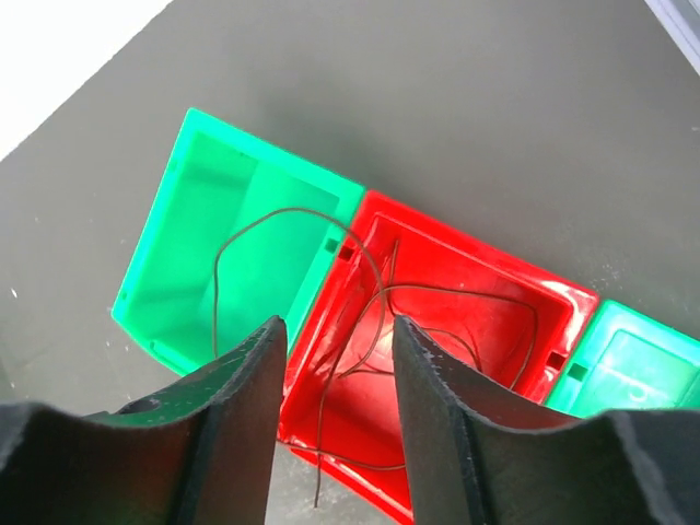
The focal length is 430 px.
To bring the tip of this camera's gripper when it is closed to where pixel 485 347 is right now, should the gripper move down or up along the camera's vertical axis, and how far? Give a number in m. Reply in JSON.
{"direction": "down", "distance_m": 0.032}

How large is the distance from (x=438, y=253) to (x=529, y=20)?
158mm

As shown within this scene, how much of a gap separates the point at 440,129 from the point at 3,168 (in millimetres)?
415

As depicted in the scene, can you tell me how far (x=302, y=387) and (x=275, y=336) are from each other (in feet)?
0.46

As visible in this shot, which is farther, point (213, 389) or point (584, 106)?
point (584, 106)

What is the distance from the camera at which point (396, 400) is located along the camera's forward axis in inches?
11.65

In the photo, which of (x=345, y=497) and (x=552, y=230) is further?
(x=345, y=497)

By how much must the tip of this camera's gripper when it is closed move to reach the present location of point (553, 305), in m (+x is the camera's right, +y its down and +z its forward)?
(0.107, 0.000, 0.066)

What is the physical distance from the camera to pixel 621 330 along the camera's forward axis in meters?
0.18

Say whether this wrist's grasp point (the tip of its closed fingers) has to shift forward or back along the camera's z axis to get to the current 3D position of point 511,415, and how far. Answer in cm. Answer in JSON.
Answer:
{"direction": "back", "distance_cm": 8.0}

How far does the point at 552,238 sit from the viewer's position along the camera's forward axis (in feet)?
0.87

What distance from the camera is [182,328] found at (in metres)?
0.33

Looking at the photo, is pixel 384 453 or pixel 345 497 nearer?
pixel 384 453

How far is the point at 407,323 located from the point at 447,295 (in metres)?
0.16

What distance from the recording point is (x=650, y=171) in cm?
25.0

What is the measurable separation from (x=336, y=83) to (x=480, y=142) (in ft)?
0.36

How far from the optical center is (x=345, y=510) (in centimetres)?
31.2

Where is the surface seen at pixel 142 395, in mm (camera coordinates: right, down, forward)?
(-178, 111, 366)

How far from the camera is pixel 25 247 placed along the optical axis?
40.4cm

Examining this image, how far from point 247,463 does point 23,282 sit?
43.2 cm

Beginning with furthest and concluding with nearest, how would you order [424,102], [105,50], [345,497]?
1. [105,50]
2. [345,497]
3. [424,102]

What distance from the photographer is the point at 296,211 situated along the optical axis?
12.39 inches

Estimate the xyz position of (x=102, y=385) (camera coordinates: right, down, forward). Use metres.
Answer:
(-0.221, 0.107, 0.379)

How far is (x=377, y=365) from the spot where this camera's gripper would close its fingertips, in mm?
160

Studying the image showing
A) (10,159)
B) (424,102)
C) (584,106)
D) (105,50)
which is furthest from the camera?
(10,159)

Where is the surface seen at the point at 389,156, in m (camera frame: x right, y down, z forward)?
(0.028, -0.075, 0.296)

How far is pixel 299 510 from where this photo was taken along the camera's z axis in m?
0.32
